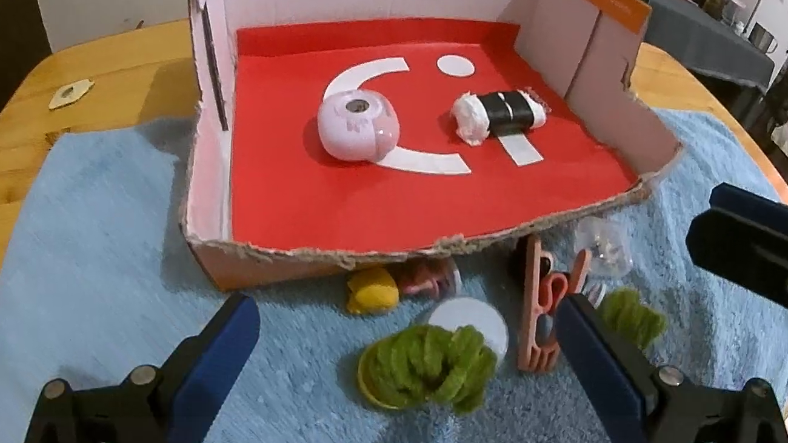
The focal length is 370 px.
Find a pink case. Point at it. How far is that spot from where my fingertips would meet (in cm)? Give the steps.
Where the fingertips would meet: pixel (405, 288), depth ≈ 13.1 cm
Pink case: pixel (357, 127), depth ≈ 19.2 cm
Ahead = object depth - fingertip depth = 19.2 - 13.1 = 6.1 cm
Right of the fingertips ≈ -2.5 cm
Down from the fingertips ≈ -6.9 cm
Total distance = sqrt(ahead^2 + right^2 + down^2) = sqrt(6.1^2 + (-2.5)^2 + (-6.9)^2) = 9.5 cm
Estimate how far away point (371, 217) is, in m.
0.180
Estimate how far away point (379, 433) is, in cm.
12.2
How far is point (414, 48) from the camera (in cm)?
30.5
